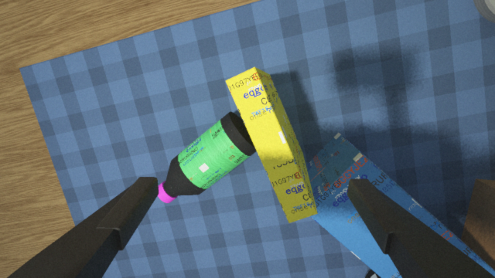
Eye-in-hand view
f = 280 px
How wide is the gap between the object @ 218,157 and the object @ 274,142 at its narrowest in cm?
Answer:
2.6 centimetres
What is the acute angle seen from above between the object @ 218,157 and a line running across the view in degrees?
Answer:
39 degrees
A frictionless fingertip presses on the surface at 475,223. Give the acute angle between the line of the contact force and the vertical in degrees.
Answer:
90 degrees
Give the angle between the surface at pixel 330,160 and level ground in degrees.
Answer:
90 degrees
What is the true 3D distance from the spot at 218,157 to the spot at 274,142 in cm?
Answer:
15.6 centimetres
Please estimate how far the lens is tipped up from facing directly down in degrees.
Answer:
14 degrees
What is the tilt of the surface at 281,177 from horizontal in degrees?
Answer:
0 degrees
